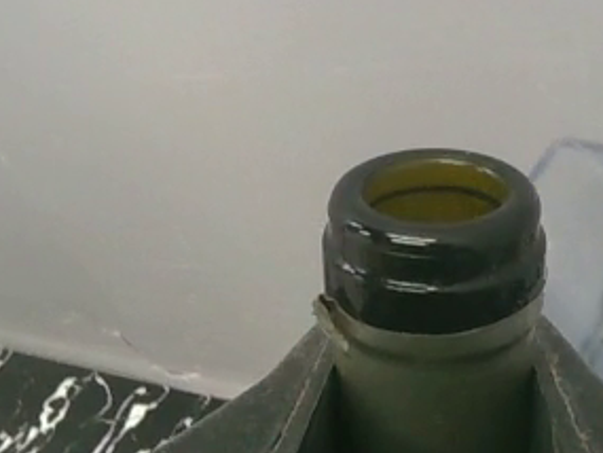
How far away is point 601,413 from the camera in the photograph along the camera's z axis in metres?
0.092

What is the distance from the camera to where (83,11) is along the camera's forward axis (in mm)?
355

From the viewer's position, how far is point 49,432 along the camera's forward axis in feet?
1.991

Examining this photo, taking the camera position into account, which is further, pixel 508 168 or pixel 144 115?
pixel 144 115

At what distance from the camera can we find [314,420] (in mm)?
104

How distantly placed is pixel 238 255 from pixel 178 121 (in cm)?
8.6

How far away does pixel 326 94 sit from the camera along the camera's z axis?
31.4cm

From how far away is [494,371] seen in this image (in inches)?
3.98

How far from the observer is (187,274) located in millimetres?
478

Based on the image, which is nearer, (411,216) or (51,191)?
(411,216)

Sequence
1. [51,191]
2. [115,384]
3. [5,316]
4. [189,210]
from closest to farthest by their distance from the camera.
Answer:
[189,210] → [51,191] → [115,384] → [5,316]

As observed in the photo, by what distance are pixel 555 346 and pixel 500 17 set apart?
15.5cm

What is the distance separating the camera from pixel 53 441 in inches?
23.52

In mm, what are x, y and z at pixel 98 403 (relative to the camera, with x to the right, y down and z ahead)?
(-138, 122, 606)

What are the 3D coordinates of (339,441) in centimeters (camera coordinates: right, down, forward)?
(0.6, 3.2, 12.6)

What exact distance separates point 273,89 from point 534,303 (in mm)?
240

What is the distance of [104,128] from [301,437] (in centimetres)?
33.5

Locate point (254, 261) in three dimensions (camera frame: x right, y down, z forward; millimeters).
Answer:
(-22, 18, 432)

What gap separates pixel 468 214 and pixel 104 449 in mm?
504

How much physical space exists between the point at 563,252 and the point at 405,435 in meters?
0.114

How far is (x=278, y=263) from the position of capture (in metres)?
0.421

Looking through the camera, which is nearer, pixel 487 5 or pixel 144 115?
pixel 487 5

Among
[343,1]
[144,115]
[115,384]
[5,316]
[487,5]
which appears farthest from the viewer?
[5,316]
